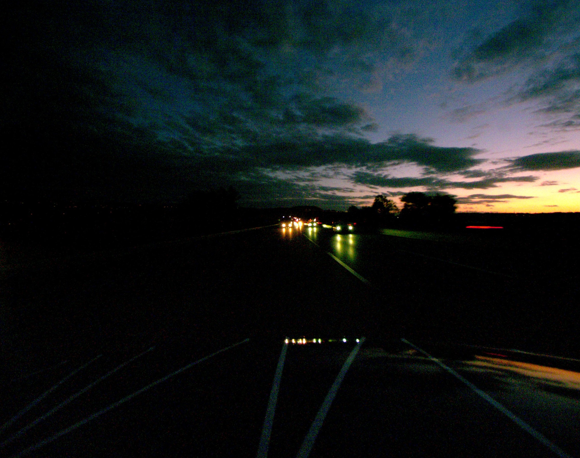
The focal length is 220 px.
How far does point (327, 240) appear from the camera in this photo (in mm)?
19104

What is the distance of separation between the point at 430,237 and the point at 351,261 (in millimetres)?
10073

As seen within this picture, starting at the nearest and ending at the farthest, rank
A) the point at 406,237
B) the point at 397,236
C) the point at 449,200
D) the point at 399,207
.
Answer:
the point at 406,237
the point at 397,236
the point at 449,200
the point at 399,207

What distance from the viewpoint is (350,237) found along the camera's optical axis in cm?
2181

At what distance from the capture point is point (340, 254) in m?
11.2

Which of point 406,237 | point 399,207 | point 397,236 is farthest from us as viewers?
point 399,207

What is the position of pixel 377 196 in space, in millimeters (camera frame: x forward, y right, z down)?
(79332, 30747, -11258)

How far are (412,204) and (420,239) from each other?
46.8 metres

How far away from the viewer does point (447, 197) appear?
154 feet

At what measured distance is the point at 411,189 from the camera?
5883 cm

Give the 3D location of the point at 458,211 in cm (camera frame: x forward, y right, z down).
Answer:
(4677, 3496, -356)

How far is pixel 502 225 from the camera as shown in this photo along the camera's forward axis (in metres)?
20.0

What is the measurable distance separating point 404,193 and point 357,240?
49259 millimetres

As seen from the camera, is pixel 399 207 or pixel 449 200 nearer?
pixel 449 200

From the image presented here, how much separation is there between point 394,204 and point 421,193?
16338mm

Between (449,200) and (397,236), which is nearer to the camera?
(397,236)

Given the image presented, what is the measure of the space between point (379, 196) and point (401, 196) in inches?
691

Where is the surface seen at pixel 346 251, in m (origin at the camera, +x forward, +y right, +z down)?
(11.90, 3.00, 1.22)

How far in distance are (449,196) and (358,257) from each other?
157 ft

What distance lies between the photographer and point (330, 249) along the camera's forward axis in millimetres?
12832

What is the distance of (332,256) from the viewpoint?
10585 millimetres

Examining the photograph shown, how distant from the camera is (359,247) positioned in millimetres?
13638
